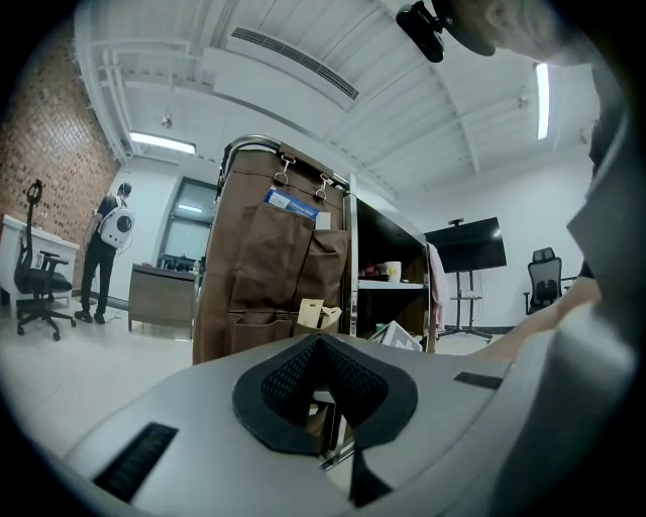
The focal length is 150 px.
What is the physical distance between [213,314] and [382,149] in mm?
3093

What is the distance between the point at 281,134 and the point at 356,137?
1194 mm

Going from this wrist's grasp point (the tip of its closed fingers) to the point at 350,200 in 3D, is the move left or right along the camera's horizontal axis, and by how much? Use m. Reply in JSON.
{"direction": "right", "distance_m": 0.070}

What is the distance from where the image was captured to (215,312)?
21.1 centimetres

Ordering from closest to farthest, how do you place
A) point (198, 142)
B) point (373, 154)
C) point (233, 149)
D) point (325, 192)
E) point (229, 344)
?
point (229, 344) < point (233, 149) < point (325, 192) < point (198, 142) < point (373, 154)

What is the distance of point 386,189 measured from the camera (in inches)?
134.34

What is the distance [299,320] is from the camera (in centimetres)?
26.4

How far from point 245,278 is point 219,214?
0.410 feet

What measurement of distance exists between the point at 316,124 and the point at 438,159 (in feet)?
7.64

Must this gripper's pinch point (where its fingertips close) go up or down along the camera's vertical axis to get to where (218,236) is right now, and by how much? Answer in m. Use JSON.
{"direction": "up", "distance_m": 0.090}

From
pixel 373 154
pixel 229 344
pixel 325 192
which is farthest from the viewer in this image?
pixel 373 154

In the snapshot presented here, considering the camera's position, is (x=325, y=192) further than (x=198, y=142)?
No

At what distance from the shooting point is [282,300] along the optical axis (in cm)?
27.2

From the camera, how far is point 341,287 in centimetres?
36.0

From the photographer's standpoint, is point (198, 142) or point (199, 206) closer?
point (198, 142)

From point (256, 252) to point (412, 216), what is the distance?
13.425ft

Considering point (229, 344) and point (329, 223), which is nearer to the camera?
point (229, 344)

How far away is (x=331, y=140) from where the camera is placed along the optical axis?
7.083 feet

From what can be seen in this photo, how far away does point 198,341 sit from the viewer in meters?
0.21

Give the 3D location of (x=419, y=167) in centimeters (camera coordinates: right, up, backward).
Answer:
(193.7, 182.9, -248.2)

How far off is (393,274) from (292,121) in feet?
7.36

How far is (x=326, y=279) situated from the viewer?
0.986ft

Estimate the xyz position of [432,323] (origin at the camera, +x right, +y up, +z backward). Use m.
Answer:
(0.788, -0.470, -0.905)

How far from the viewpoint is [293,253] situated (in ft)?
0.84

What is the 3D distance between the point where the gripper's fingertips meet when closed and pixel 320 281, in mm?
186

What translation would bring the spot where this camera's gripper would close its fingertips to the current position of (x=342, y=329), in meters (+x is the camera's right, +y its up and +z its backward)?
(0.040, -0.119, -0.236)

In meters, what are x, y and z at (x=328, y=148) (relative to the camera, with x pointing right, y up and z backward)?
(0.095, 1.765, -2.146)
